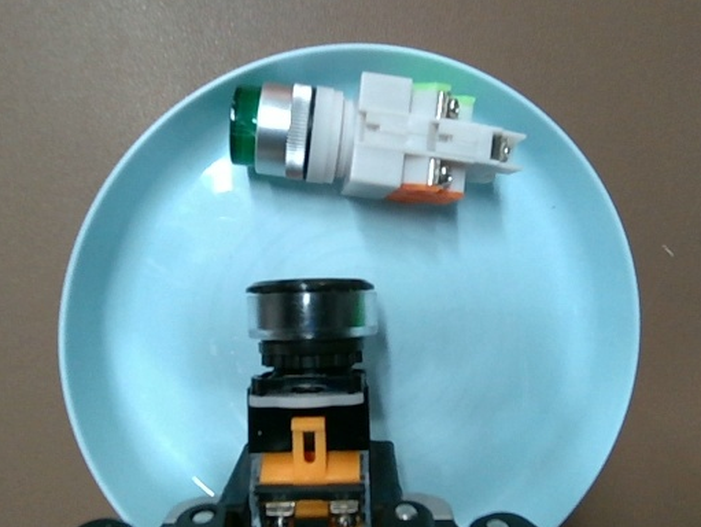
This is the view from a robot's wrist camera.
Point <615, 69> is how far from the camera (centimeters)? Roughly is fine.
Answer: 19 cm
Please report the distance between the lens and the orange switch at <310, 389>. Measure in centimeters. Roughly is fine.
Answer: 13 cm
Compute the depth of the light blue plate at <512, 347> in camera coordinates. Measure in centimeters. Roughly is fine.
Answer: 19 cm
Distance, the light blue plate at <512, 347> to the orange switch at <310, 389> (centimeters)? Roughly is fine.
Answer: 9 cm
